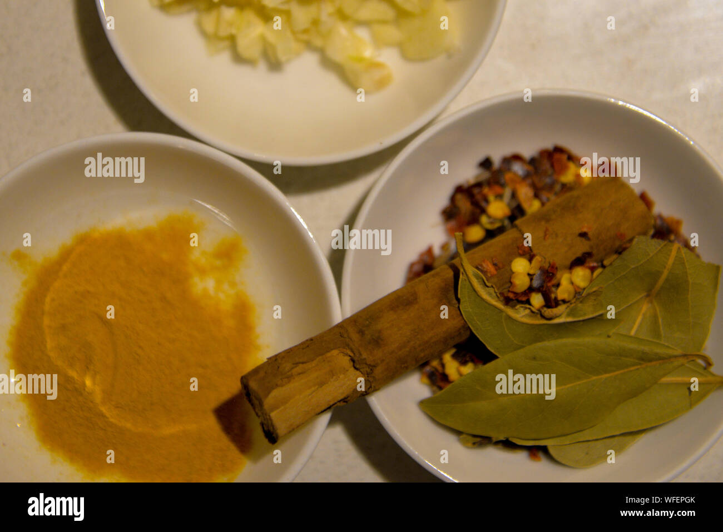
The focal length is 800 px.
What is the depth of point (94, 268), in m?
0.165
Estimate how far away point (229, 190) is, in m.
0.168
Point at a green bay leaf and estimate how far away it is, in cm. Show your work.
Location: (574, 395)
Endpoints: (426, 413), (698, 356)
Span in the image = √((698 − 426)² + (413 − 356)²) = 278 px
Actual span ≈ 5.2 cm
Depth = focal length × actual span ÷ span in the image = 800 × 5.2 ÷ 278 = 15.0 cm
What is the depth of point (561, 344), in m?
0.149
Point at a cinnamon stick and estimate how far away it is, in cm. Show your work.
Location: (420, 311)
Endpoints: (255, 409), (634, 192)
Span in the image = √((634 − 255)² + (409 − 192)²) = 437 px
Actual span ≈ 8.2 cm
Depth = focal length × actual span ÷ span in the image = 800 × 8.2 ÷ 437 = 15.0 cm
